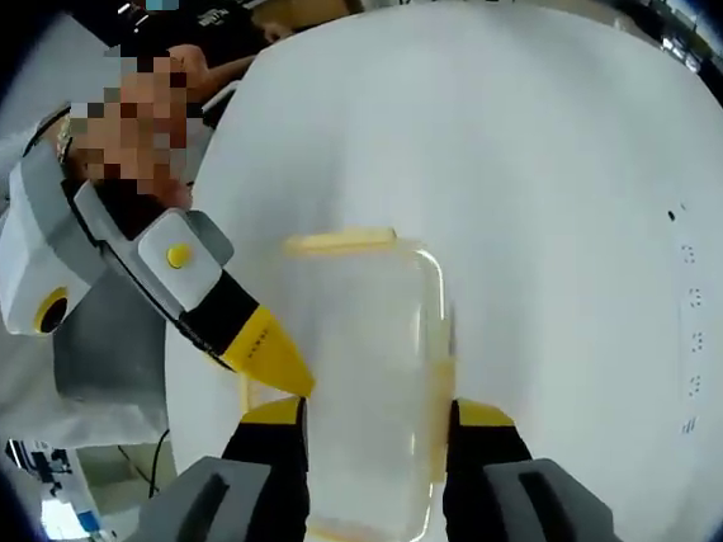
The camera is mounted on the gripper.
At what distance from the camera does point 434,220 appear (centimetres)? 20.1 cm
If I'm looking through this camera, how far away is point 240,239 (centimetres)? 26.6 cm
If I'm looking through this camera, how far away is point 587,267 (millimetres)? 152 mm
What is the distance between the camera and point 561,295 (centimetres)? 15.6 cm
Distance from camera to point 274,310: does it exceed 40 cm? no
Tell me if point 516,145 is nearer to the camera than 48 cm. yes
